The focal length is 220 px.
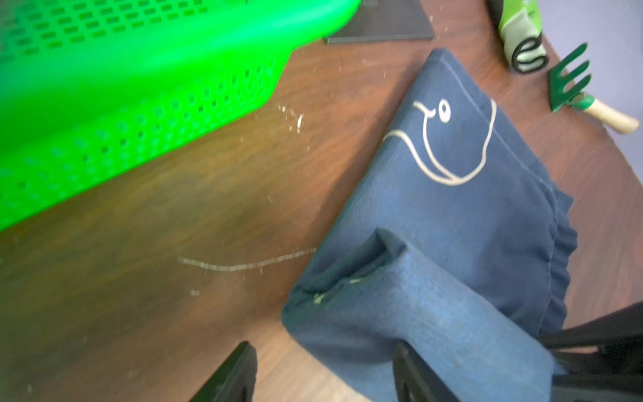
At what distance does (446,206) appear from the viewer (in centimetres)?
19.9

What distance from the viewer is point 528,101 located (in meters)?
0.314

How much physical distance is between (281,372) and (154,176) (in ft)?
0.452

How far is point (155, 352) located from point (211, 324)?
2.9 centimetres

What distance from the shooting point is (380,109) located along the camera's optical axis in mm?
213

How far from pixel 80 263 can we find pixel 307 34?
156 millimetres

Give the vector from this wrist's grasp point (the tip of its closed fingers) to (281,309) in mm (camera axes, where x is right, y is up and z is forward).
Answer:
(-26, -10, 51)

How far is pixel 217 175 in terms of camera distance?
15.1 cm

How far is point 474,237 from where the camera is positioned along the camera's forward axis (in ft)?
0.670

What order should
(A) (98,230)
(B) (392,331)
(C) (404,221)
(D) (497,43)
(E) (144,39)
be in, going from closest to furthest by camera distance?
(E) (144,39) < (B) (392,331) < (A) (98,230) < (C) (404,221) < (D) (497,43)

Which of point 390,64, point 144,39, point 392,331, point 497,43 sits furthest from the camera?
point 497,43

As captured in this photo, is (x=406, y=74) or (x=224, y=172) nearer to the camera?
(x=224, y=172)

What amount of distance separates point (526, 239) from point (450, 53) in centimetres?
19.3

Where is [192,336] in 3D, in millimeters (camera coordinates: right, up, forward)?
(-73, -68, 128)

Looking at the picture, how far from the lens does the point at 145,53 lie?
0.061 m

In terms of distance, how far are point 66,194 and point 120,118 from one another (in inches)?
2.17

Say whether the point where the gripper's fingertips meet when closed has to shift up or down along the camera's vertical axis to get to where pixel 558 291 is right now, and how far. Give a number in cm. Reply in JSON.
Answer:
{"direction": "down", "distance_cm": 2.8}

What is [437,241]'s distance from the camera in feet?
0.611

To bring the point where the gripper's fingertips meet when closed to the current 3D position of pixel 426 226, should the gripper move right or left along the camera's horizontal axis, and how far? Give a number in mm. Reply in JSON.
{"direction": "right", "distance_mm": 87}

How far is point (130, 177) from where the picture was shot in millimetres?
135

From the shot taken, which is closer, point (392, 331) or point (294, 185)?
point (392, 331)

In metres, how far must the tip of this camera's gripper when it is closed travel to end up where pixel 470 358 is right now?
0.065

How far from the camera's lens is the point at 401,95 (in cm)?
22.8

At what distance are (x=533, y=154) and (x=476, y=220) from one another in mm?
135

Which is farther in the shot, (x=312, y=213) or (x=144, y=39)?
(x=312, y=213)

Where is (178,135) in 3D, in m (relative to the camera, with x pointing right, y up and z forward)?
(-0.080, 0.038, 0.126)

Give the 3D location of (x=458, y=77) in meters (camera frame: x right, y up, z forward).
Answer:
(0.138, 0.124, 0.226)
